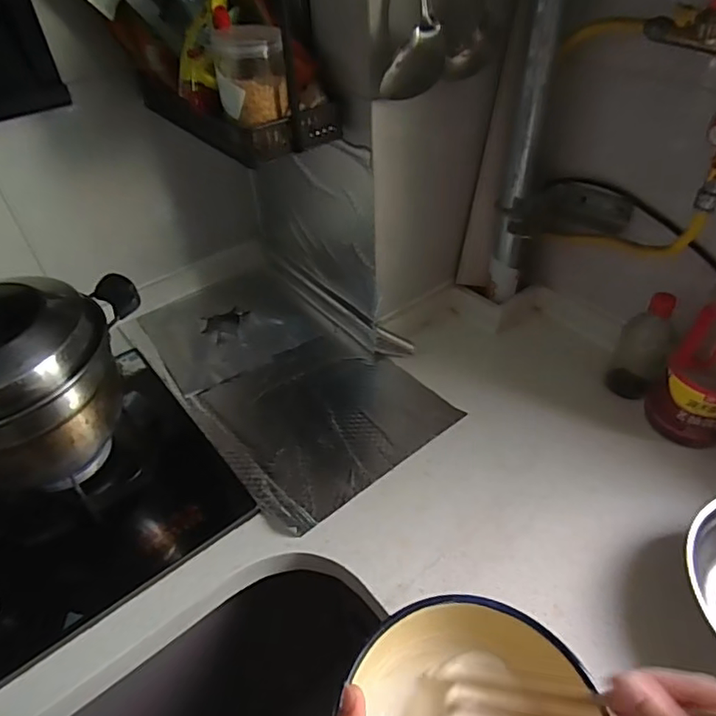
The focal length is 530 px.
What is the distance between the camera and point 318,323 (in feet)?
3.409

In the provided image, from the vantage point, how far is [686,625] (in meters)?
0.562

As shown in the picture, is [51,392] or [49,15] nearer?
[51,392]

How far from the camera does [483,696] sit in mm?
374

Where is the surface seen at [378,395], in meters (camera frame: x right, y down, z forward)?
(0.036, 0.064, 0.911)

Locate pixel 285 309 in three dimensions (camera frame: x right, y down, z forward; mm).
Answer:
(-145, -96, 1064)

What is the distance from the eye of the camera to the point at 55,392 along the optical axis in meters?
0.607

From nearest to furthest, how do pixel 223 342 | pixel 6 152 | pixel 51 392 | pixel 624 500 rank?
pixel 51 392
pixel 624 500
pixel 6 152
pixel 223 342

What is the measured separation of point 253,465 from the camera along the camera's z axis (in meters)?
0.807

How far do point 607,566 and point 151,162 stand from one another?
1.017 metres

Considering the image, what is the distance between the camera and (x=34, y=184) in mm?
890

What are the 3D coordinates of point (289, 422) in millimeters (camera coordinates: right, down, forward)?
(-111, 105, 867)

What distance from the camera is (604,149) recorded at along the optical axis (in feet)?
2.702

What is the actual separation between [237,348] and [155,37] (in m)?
0.504

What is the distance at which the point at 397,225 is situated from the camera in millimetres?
873

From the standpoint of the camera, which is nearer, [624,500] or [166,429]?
[624,500]

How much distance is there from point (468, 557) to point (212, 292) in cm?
75.5

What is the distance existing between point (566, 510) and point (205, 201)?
904 millimetres

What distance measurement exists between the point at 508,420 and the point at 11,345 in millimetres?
682

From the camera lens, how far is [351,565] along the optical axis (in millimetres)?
685

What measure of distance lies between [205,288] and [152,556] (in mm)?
548

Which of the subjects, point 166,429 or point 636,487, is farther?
point 166,429

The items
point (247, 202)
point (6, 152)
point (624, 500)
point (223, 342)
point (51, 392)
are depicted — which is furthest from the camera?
point (247, 202)
